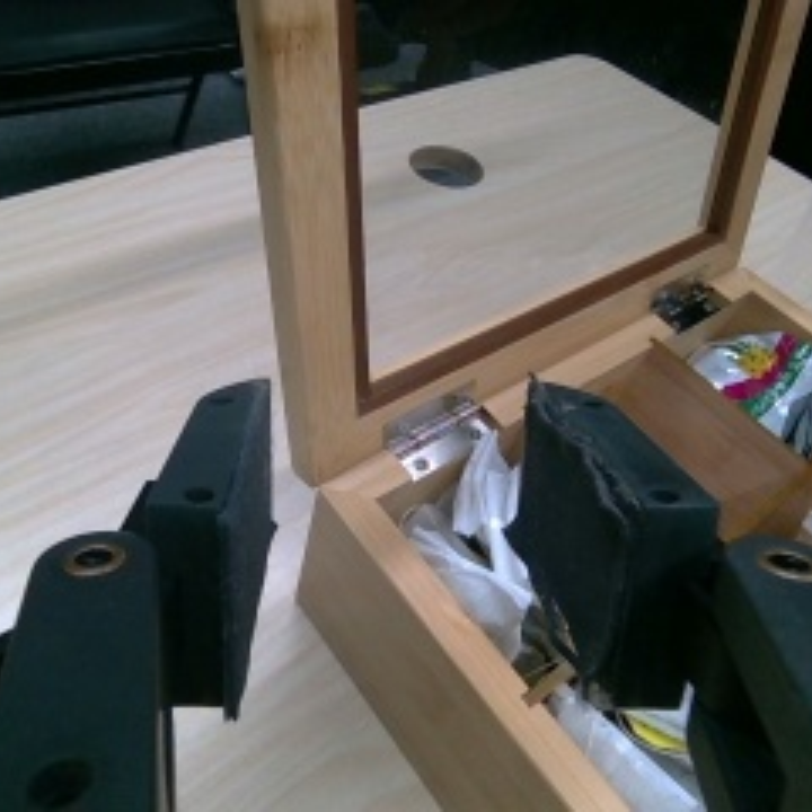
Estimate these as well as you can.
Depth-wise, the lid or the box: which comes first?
the lid
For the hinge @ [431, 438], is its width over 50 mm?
no
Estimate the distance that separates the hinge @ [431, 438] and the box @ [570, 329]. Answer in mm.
approx. 71 mm
